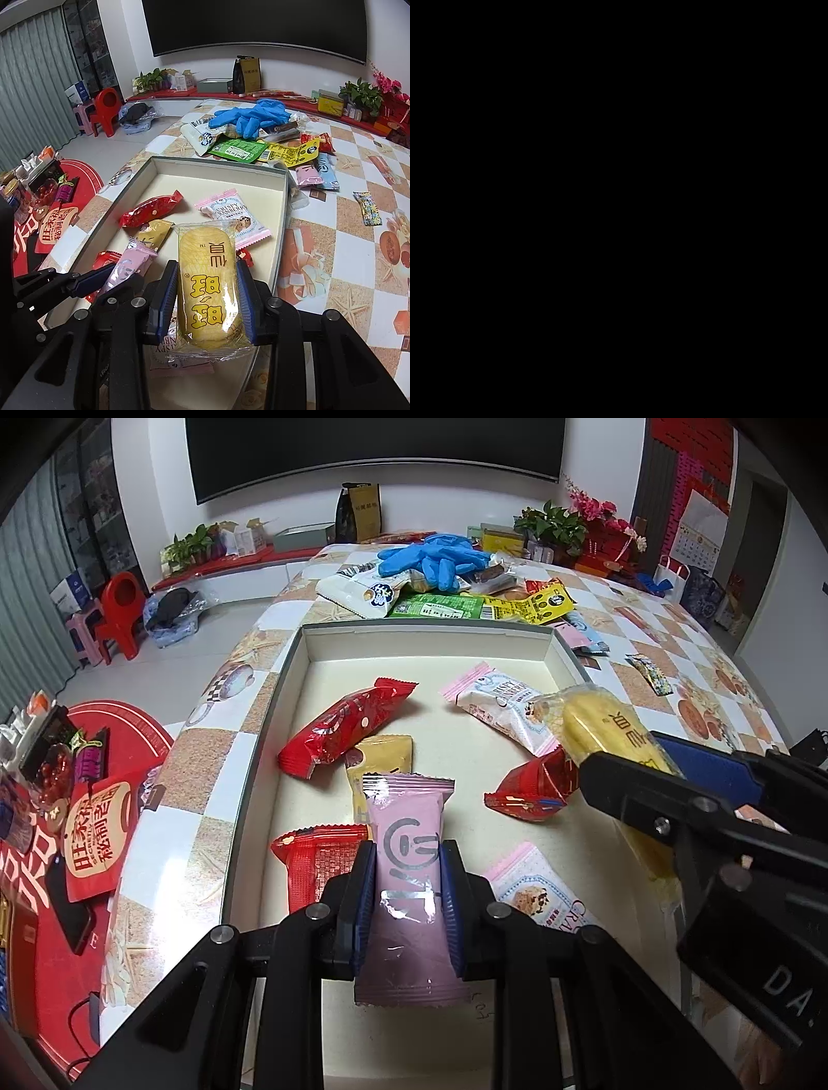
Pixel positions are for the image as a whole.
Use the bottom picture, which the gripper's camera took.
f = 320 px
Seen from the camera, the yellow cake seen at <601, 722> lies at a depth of 0.099 m.
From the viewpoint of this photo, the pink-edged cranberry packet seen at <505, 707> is 0.180 m away.
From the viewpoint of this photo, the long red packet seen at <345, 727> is 0.174 m away.
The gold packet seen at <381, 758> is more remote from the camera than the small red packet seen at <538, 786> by 0.031 m.
